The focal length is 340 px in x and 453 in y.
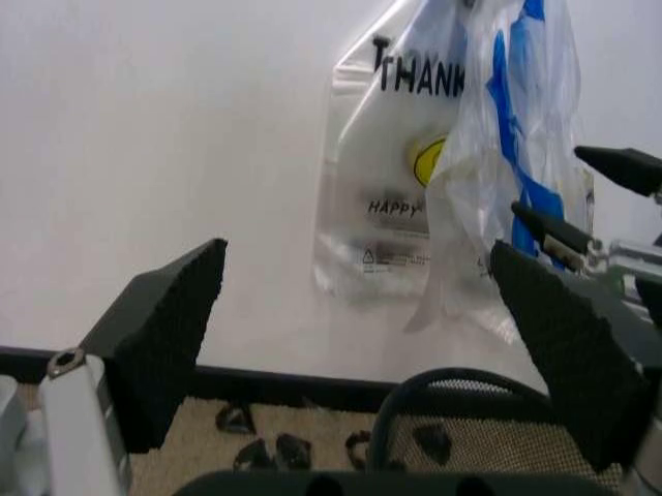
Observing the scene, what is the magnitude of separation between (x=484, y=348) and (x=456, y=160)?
329 mm

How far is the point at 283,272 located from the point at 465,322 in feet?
1.030

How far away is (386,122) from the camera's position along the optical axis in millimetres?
422

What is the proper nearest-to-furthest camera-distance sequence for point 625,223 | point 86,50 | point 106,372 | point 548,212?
point 106,372 → point 548,212 → point 86,50 → point 625,223

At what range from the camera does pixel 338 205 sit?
0.468 meters

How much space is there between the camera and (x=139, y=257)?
0.480 metres

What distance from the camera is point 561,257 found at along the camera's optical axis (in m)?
0.270

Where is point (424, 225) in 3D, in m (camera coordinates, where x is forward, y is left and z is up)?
(0.487, -0.139, 0.025)

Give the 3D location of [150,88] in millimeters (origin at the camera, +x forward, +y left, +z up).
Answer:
(410, 219, 148)

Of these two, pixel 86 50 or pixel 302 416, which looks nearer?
pixel 86 50

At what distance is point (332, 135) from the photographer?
1.421 feet

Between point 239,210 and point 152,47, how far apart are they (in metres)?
0.179

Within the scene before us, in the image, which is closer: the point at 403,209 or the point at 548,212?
the point at 548,212

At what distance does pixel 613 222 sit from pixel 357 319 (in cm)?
42.3

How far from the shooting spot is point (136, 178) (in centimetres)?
44.3

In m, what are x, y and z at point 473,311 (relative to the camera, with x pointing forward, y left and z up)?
(0.481, -0.208, -0.067)

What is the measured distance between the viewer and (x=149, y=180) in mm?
445

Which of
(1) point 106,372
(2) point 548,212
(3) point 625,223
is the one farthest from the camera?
(3) point 625,223

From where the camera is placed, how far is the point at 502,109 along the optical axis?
336mm

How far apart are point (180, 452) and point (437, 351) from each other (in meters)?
0.427

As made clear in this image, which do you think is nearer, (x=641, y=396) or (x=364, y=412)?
(x=641, y=396)

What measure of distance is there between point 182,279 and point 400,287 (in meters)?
0.464

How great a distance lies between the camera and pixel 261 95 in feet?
1.387
